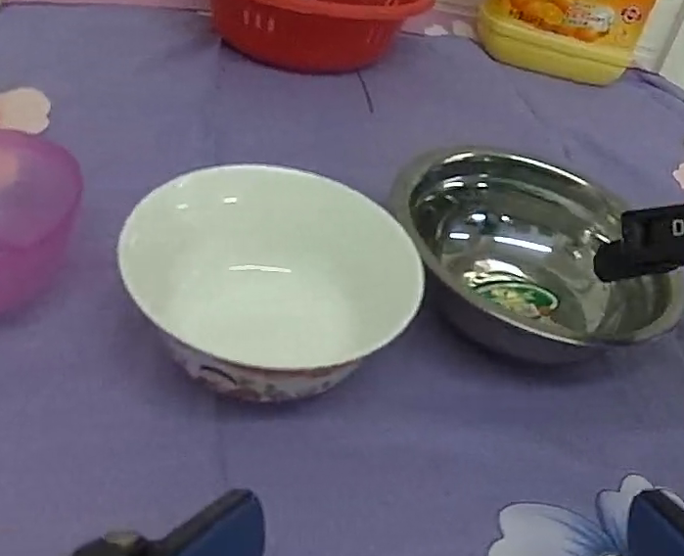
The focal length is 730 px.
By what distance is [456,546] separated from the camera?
24.2cm

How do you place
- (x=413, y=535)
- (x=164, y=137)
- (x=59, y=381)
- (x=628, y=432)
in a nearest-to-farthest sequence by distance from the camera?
(x=413, y=535) < (x=59, y=381) < (x=628, y=432) < (x=164, y=137)

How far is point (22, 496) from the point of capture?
0.224m

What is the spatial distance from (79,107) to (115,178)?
8.2 centimetres

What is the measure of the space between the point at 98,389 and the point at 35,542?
0.069 m

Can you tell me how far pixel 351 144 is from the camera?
44.2cm

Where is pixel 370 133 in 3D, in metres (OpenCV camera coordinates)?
(0.017, -0.091, 0.459)

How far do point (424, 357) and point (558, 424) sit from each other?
0.212 feet

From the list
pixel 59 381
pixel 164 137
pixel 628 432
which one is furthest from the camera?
pixel 164 137

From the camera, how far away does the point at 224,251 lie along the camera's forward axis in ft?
0.995

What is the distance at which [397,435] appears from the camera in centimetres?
27.7

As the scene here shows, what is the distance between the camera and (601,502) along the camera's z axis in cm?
26.8

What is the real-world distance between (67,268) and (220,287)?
7.5cm

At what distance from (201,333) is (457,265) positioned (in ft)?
0.427

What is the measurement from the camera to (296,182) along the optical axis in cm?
30.8

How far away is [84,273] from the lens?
12.25 inches

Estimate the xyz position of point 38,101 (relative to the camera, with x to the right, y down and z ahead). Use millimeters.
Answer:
(-189, -108, 412)

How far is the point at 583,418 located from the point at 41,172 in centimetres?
26.2

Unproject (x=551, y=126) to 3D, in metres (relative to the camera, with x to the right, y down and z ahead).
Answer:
(0.154, -0.115, 0.524)

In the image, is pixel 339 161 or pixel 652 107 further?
pixel 652 107

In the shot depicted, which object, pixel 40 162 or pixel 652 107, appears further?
pixel 652 107

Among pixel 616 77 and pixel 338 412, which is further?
pixel 616 77

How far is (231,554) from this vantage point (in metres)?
0.124
